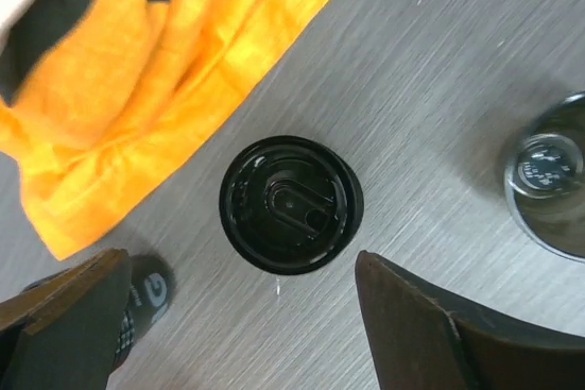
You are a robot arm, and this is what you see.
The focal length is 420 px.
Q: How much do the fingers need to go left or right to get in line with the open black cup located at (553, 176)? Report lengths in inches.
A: Right by 8 inches.
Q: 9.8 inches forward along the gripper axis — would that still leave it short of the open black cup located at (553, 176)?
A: No.
